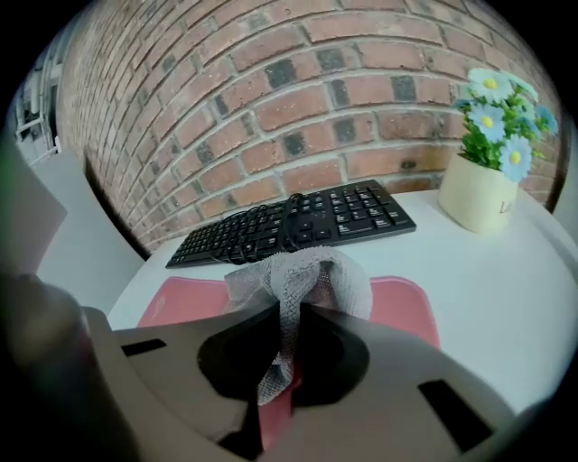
pixel (256,174) or pixel (304,139) in front ... pixel (304,139)
depth order pixel (292,176) vs pixel (175,307) - farther ... pixel (292,176)
pixel (222,289) range from camera ... 156 mm
farther target (pixel (177,270), pixel (199,295)) ... pixel (177,270)
line length pixel (199,295) to pixel (256,174) ... 227 mm
